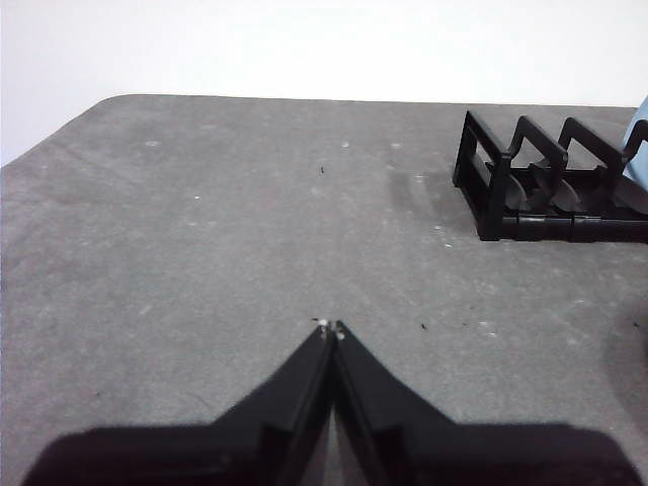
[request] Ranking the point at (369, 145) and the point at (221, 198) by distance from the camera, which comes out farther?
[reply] The point at (369, 145).
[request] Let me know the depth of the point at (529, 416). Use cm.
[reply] 24.9cm.
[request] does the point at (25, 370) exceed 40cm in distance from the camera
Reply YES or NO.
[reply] NO.
